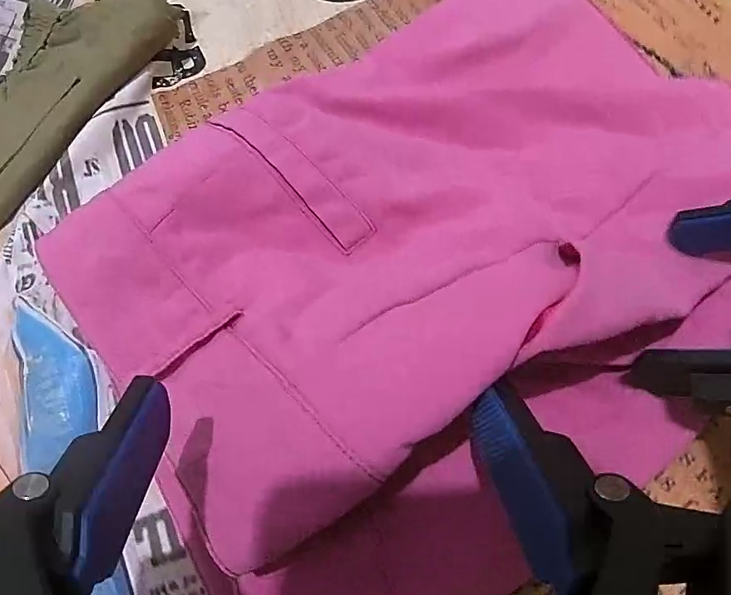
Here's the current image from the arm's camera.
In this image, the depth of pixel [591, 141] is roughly 20cm.
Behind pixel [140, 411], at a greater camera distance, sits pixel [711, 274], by 6cm.
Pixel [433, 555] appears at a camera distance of 12cm.
